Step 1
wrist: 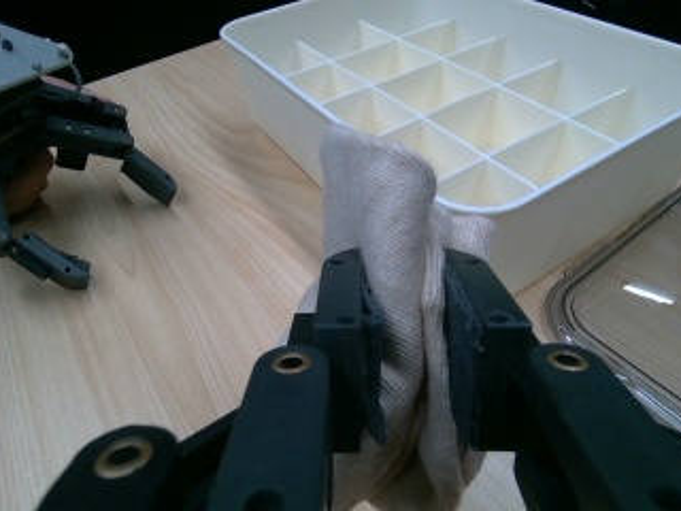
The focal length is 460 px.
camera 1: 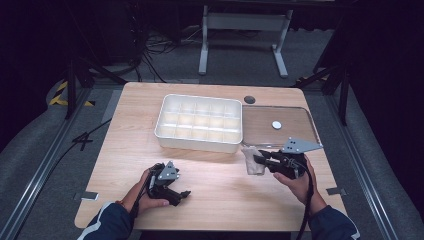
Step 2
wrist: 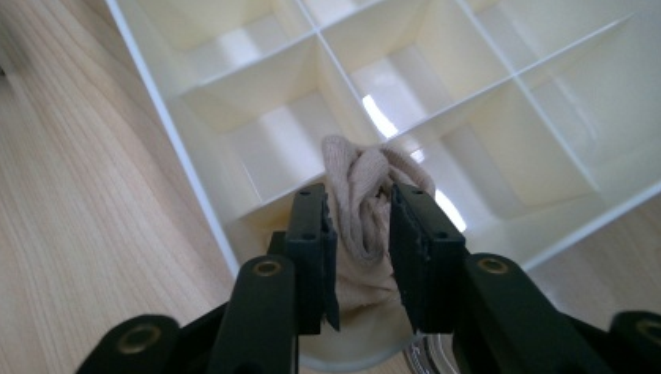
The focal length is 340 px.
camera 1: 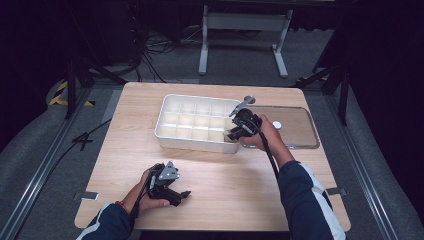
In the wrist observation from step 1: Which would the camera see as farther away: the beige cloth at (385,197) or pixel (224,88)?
pixel (224,88)

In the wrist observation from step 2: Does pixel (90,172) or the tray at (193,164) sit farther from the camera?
pixel (90,172)

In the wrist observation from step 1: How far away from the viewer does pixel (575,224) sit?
22.3cm

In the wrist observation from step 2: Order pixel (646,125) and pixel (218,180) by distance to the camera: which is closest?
pixel (218,180)

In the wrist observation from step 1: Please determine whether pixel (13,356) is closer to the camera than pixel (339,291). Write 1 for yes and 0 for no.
0

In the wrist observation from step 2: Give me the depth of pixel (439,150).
18.4cm

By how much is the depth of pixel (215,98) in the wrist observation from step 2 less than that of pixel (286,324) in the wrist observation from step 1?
9.7cm

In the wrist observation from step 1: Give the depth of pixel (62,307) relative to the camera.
27.6cm

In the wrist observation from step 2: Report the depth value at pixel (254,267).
6.6cm

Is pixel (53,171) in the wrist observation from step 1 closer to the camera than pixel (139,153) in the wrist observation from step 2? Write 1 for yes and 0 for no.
0

